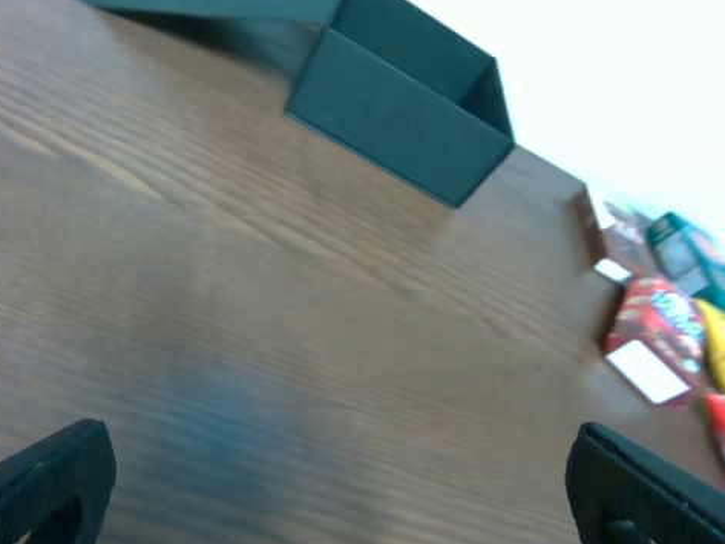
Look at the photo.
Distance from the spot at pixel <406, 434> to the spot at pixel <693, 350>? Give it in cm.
My estimate is 29.8 cm.
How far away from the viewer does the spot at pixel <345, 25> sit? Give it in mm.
It's 529 mm away.
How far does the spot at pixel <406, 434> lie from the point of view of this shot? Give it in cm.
I'd say 27.9 cm.
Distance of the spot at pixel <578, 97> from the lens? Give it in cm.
Roughly 64.1 cm from the viewpoint.
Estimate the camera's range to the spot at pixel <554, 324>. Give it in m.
About 0.427 m from the camera.
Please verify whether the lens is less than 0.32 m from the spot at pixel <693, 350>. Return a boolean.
false
